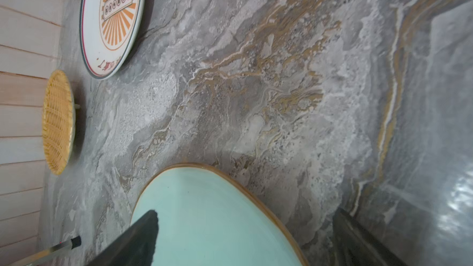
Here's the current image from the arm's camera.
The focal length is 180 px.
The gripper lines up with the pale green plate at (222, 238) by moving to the left.
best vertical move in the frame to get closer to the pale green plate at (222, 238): down
